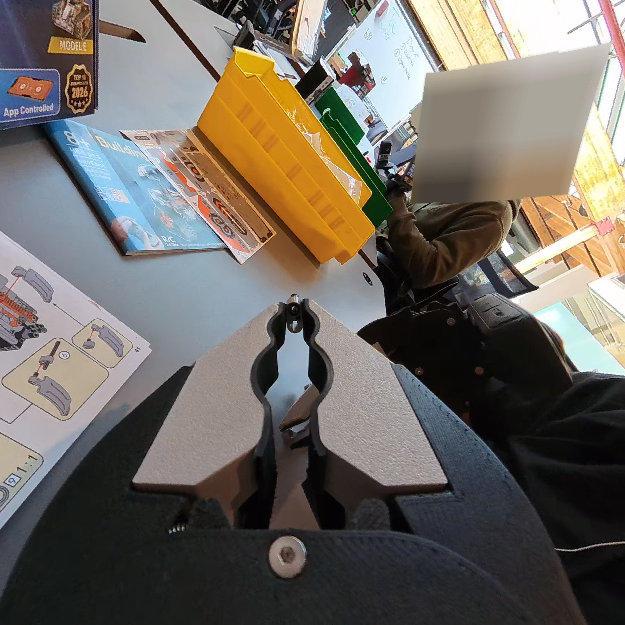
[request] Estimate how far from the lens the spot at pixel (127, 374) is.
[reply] The camera is 0.185 metres from the spot at pixel (127, 374).
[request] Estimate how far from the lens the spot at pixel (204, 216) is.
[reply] The camera is 0.336 metres from the spot at pixel (204, 216).
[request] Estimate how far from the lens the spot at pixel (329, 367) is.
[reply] The camera is 0.094 metres from the spot at pixel (329, 367).
